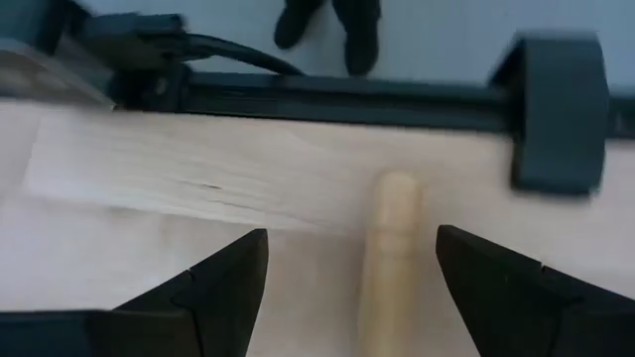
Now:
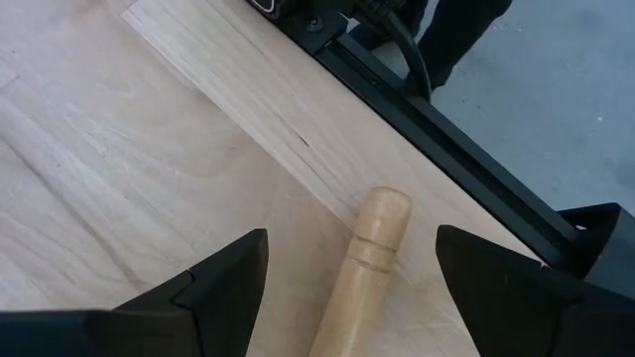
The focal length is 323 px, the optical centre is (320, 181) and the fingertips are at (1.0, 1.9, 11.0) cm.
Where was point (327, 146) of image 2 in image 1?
[235, 176]
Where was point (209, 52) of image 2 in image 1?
[104, 170]
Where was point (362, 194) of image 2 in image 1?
[290, 195]
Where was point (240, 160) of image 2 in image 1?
[176, 238]
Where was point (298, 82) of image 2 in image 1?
[181, 142]
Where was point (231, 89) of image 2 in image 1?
[136, 187]
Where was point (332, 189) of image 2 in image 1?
[263, 209]
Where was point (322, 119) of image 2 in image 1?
[218, 157]
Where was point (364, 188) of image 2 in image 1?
[288, 189]
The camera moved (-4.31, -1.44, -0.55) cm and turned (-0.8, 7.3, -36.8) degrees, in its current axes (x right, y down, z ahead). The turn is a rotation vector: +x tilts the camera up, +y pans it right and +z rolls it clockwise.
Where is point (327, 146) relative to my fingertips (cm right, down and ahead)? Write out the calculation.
Match in image 1: (235, 176)
Lens distortion: small
Without the rotation = (235, 176) rotated by (0.8, -7.3, 36.8) degrees = (214, 106)
Shift in x = 214 - 327 = -113 px
Pixels from centre = 214 - 320 = -106 px
Depth = (focal length * move right - pixels from centre * move ahead) / shift = (323 * (-4.31) - (-106) * (-0.55)) / (-113) = (-1392.13 - 58.3) / (-113) = -1450.43 / (-113) = 12.8 cm
Right of the camera = (x - centre x) * depth / focal length = (327 - 320) * 12.8 / 323 = 0.3 cm
Down from the camera = (y - centre y) * depth / focal length = (146 - 181) * 12.8 / 323 = -1.4 cm
From the fingertips = (right, down, depth) - fingertips = (0.3, -1.4, 12.8) - (1.0, 1.9, 11.0) = (-0.7, -3.3, 1.8) cm
Between the fingers? no
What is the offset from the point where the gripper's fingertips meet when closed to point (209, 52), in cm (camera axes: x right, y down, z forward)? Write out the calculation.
Match in image 1: (104, 170)
Lens distortion: small
Without the rotation = (104, 170) rotated by (0.8, -7.3, 36.8) degrees = (99, 11)
Shift in x = 99 - 209 = -110 px
Pixels from centre = 99 - 320 = -221 px
Depth = (focal length * move right - pixels from centre * move ahead) / shift = (323 * (-4.31) - (-221) * (-0.55)) / (-110) = (-1392.13 - 121.55) / (-110) = -1513.68 / (-110) = 13.8 cm
Right of the camera = (x - centre x) * depth / focal length = (209 - 320) * 13.8 / 323 = -4.7 cm
Down from the camera = (y - centre y) * depth / focal length = (52 - 181) * 13.8 / 323 = -5.5 cm
From the fingertips = (right, down, depth) - fingertips = (-4.7, -5.5, 13.8) - (1.0, 1.9, 11.0) = (-5.7, -7.4, 2.8) cm
Between the fingers? no
